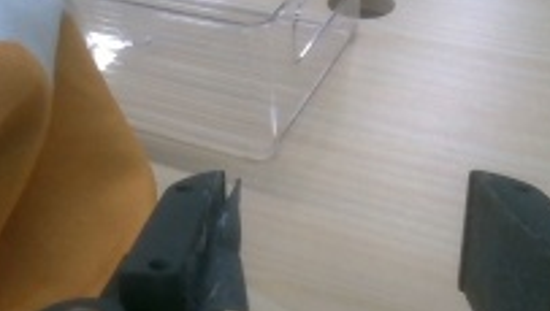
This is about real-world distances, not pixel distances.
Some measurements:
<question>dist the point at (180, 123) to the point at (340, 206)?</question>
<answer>~10.9 centimeters.</answer>
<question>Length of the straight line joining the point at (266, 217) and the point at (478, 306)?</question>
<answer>~19.0 centimeters.</answer>
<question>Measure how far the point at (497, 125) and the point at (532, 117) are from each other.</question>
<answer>~2.3 centimeters.</answer>
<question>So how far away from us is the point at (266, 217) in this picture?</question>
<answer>~28.1 centimeters.</answer>
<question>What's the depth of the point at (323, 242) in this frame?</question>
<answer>~26.8 centimeters.</answer>
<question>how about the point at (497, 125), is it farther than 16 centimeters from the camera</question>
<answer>Yes.</answer>
